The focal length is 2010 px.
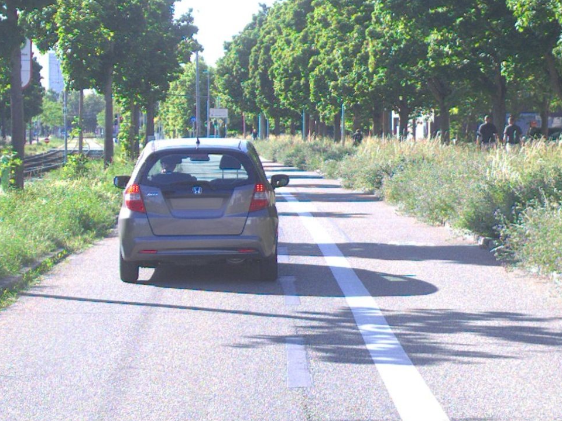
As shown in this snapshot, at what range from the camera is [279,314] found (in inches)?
682

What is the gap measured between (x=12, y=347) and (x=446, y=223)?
729 inches

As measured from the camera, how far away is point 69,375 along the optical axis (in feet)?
43.5

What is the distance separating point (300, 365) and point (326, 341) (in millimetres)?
1555

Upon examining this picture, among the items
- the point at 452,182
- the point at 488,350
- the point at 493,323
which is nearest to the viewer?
the point at 488,350

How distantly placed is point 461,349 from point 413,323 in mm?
2168

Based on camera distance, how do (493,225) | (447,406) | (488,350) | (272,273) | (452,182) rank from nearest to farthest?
(447,406)
(488,350)
(272,273)
(493,225)
(452,182)

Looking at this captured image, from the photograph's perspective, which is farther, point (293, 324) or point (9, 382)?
point (293, 324)

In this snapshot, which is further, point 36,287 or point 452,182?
point 452,182

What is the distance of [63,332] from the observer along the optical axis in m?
15.8

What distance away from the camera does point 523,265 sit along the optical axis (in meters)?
21.6

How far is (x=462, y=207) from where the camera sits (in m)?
31.6

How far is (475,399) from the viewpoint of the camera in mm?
11633

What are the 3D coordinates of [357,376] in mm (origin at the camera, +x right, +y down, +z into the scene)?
(490, 1060, 12892)

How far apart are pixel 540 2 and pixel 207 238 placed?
36645mm

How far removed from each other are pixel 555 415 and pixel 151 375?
3.17 m

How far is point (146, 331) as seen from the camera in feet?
52.0

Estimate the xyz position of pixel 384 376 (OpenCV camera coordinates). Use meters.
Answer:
(0.67, 1.06, 12.92)

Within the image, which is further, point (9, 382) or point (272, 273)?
point (272, 273)

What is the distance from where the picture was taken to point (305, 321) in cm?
1671

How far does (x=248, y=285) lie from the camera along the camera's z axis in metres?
20.5

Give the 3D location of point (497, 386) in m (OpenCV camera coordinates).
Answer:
(1.32, 1.07, 12.25)

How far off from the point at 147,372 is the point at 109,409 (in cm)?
159
